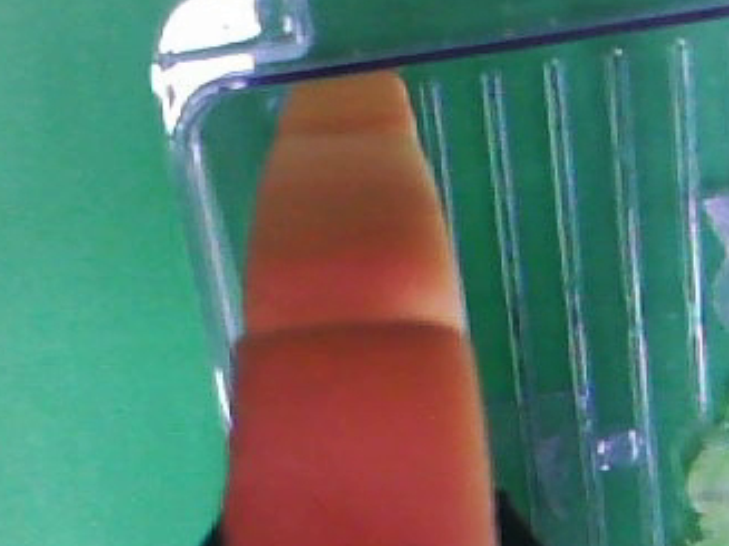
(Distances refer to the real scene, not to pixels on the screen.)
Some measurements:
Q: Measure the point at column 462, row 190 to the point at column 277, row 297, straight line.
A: Around 11.9 cm.
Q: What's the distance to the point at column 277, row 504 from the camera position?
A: It's 7.2 cm away.
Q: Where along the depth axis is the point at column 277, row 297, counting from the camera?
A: Looks like 8.5 cm.
